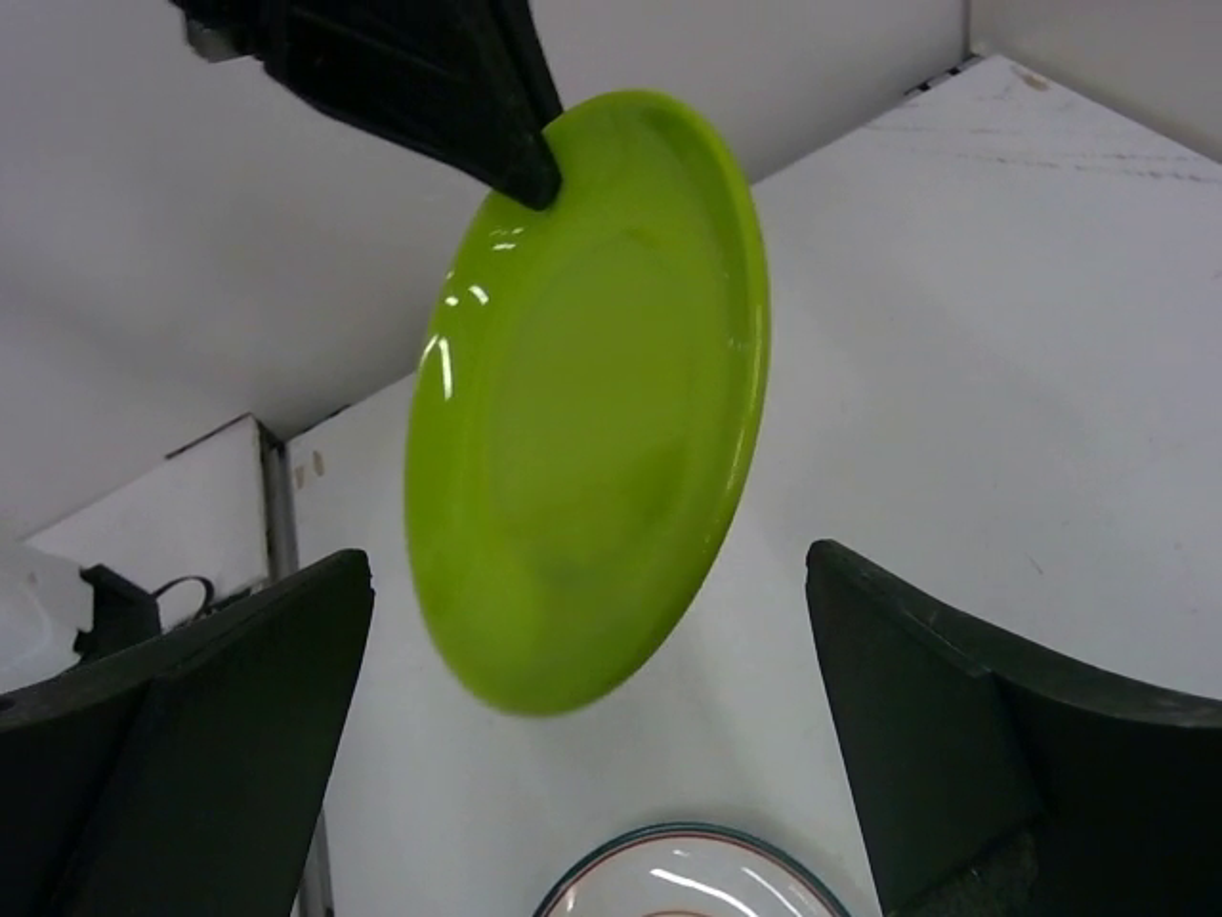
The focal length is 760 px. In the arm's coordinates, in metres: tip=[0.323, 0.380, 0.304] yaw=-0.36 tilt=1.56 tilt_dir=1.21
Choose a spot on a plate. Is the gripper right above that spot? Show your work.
Plate: at (583, 392)
Going straight down, the gripper lands at: (609, 593)
Offset right in the image ≈ -0.005 m
Offset up in the image ≈ 0.056 m
Image right, in the arm's axes = (cos(yaw), sin(yaw)) = (cos(-0.36), sin(-0.36)) = (0.936, -0.352)
Image up, in the arm's axes = (-sin(yaw), cos(yaw)) = (0.352, 0.936)
Move = offset right × image right + offset up × image up = -0.005 × (0.936, -0.352) + 0.056 × (0.352, 0.936) = (0.015, 0.054) m
Goal = tip + move = (0.323, 0.380) + (0.015, 0.054) = (0.338, 0.434) m
Distance to move = √(0.015² + 0.054²) = 0.056 m
Lined up (within 0.02 m)? 0.056 ≥ 0.02, so no
